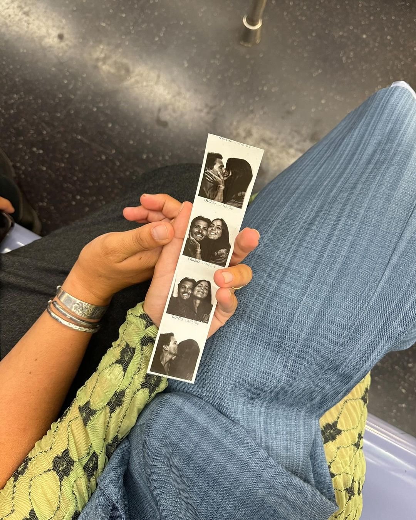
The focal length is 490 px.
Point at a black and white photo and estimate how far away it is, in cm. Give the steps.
Position in the image: (203, 256)
Edge pixels: (168, 377), (235, 142)
Span in the image = √((235 - 168)² + (377 - 142)²) = 244 px
Actual span ≈ 20.4 cm
Distance from the camera = focal length · actual span / span in the image = 490 · 20.4 / 244 = 41.0 cm
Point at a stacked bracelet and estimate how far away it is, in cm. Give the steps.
Position in the image: (76, 311)
Edge pixels: (47, 301), (100, 325)
Span in the image = √((100 - 47)² + (325 - 301)²) = 58 px
Actual span ≈ 5.1 cm
Distance from the camera = focal length · actual span / span in the image = 490 · 5.1 / 58 = 43.1 cm
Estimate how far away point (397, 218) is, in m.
0.402
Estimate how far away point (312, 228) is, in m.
0.415
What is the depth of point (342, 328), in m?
0.392
